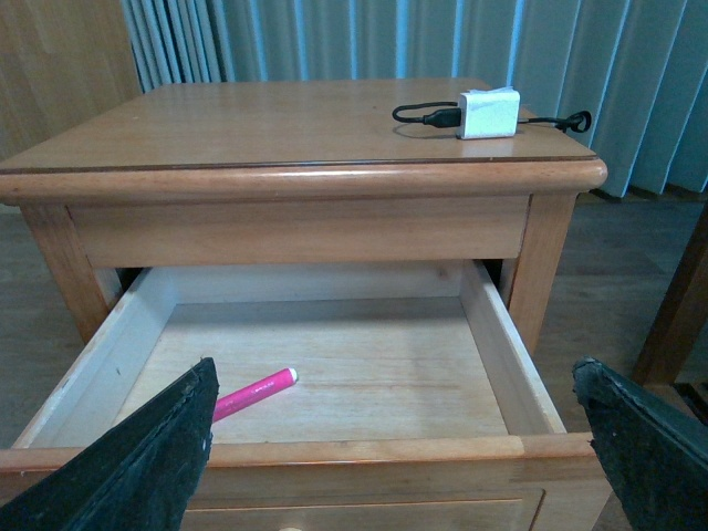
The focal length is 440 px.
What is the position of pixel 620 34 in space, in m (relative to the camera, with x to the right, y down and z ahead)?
(0.835, -0.745, 1.374)

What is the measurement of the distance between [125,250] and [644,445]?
388mm

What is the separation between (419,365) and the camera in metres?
0.426

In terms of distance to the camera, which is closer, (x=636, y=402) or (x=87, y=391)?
(x=636, y=402)

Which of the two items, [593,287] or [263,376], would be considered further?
[593,287]

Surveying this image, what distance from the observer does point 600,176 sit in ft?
1.113

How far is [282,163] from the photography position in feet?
1.093

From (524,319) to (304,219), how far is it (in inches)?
9.12

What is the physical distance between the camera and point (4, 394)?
0.825m

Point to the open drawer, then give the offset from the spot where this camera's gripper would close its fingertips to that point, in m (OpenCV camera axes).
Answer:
[333, 451], offset (-0.019, 0.072, 0.129)

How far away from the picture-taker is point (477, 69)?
4.420ft

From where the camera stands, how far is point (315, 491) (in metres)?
0.241

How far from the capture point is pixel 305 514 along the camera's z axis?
0.830 feet

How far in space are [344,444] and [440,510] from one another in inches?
3.01

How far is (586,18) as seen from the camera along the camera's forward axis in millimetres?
1374

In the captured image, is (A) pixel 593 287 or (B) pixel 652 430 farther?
(A) pixel 593 287

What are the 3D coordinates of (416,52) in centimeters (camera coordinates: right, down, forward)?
(17.9, -63.5, 127.1)

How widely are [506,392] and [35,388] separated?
0.883 metres
